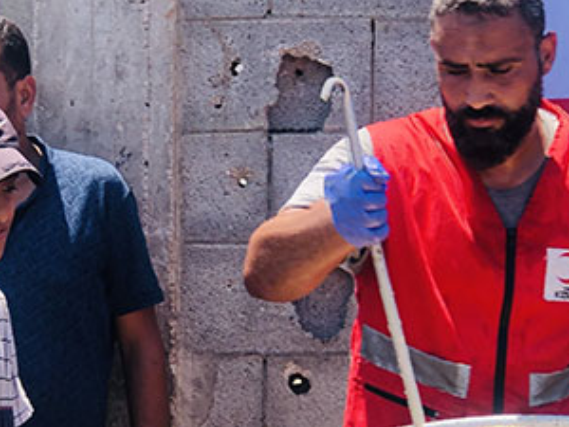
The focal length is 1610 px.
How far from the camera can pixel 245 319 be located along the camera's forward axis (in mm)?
4307

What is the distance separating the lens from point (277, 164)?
14.1 ft

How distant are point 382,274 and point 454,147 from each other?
0.67 meters

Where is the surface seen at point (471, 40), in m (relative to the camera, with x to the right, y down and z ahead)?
(0.36, -0.33, 3.20)

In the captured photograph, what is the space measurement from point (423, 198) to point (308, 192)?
229 millimetres

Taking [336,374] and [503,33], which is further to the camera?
[336,374]

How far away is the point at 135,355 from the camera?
13.2ft

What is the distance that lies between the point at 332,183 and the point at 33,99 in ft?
4.01

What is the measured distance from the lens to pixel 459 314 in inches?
126

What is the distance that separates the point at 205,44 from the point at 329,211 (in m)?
1.38

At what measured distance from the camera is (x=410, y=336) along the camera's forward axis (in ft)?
10.6

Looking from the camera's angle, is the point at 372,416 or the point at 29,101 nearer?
the point at 372,416

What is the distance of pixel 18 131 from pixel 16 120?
0.03 m

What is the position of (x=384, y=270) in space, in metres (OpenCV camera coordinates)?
(0.16, 0.09, 2.69)

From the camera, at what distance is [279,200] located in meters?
4.30

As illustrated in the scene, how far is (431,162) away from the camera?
327 cm

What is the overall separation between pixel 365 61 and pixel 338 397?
89 cm

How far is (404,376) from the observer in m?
2.66

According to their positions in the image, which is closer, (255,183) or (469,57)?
(469,57)

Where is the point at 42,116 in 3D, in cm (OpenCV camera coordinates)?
(-64, -26, 427)

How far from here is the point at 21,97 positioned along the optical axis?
384 centimetres
